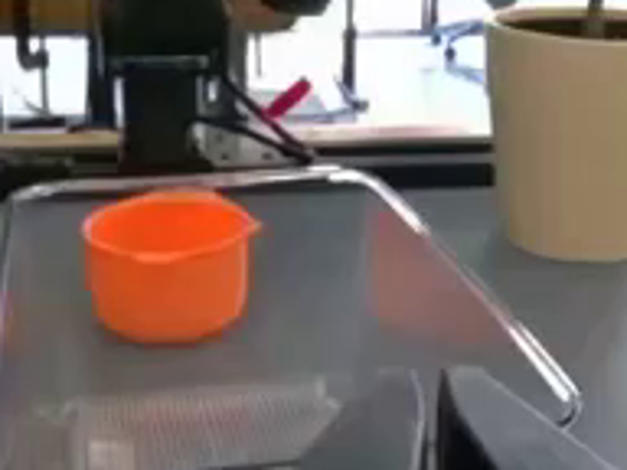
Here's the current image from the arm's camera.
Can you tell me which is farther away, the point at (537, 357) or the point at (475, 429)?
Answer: the point at (537, 357)
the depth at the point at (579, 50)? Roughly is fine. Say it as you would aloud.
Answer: five hundred eighty-one millimetres
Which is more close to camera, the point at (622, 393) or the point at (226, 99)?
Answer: the point at (622, 393)
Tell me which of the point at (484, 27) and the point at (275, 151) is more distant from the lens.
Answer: the point at (275, 151)
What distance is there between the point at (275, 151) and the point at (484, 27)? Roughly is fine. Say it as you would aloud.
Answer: two hundred ten millimetres
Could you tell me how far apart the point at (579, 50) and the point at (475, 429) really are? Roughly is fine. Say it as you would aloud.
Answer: five hundred twenty-three millimetres
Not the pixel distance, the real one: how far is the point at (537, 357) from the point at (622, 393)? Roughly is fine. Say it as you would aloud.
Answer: two hundred sixteen millimetres
